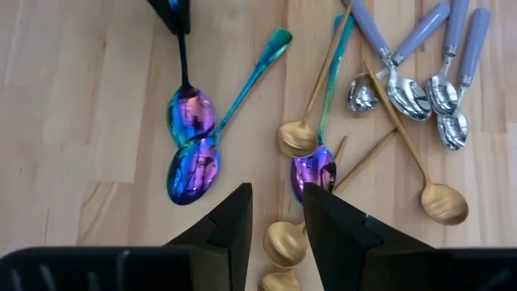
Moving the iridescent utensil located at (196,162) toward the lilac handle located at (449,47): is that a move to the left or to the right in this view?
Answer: right
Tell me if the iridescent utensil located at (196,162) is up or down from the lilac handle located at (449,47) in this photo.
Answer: down
